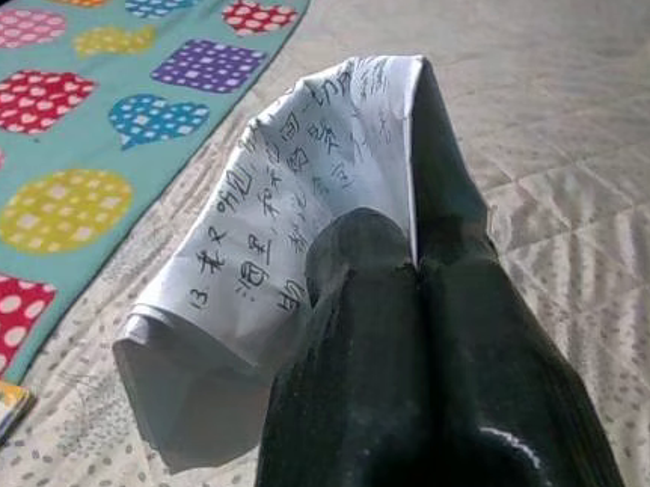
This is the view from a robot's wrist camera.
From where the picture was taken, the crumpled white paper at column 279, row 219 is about 10.6 cm away.
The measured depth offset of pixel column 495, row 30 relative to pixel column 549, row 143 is 23.6 cm.
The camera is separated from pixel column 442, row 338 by 7.1 cm.
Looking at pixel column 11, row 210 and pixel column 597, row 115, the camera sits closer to pixel column 11, row 210.
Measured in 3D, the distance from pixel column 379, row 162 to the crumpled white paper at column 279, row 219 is 2.1 cm.
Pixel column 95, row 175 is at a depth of 70.6 cm.
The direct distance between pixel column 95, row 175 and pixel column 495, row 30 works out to 69.1 cm.
